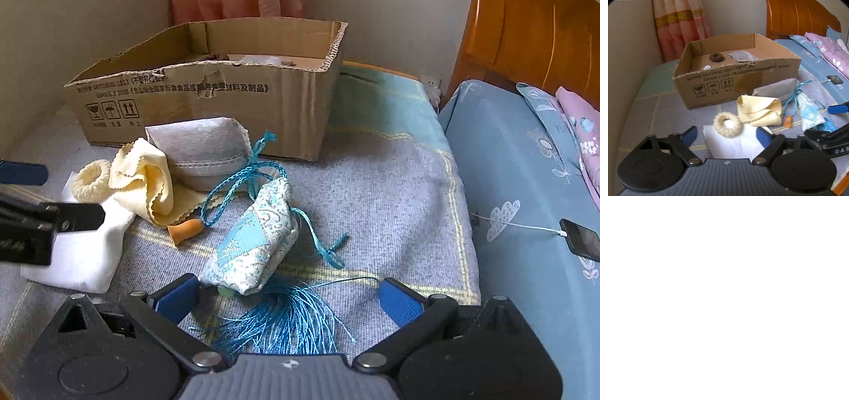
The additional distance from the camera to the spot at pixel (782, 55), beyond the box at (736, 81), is 56 millimeters.
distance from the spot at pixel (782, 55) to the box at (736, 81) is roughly 163 millimeters
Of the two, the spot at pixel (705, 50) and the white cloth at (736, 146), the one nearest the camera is the white cloth at (736, 146).
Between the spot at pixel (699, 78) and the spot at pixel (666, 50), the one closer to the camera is the spot at pixel (699, 78).
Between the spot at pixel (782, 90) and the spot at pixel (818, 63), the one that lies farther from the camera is the spot at pixel (818, 63).
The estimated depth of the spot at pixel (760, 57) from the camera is 325 millimeters.
